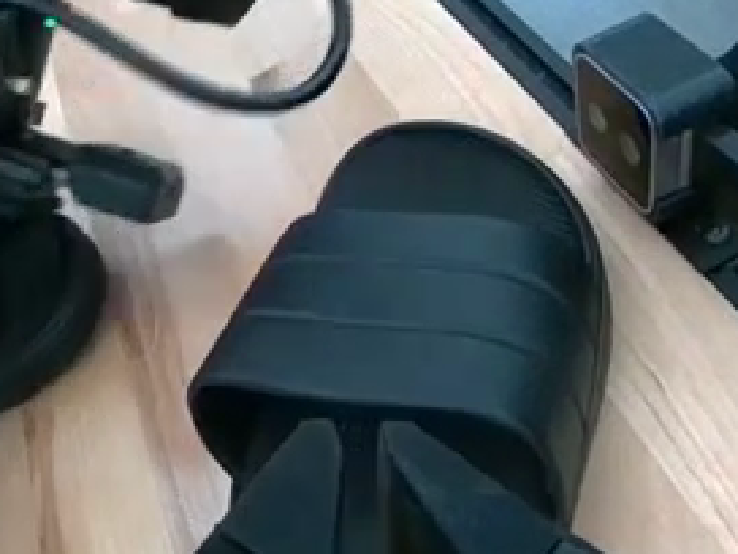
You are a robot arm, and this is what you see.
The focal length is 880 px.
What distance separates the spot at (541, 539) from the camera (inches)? Roughly 2.9in.
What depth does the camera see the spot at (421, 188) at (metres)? The camera is 0.271m from the spot at (421, 188).
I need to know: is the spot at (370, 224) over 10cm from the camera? yes
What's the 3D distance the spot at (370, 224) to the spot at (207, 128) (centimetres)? Estimated: 17.8cm.
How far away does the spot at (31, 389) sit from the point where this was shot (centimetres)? The spot at (31, 389) sits about 33.4cm away.
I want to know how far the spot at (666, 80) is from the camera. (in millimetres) Around 255mm.
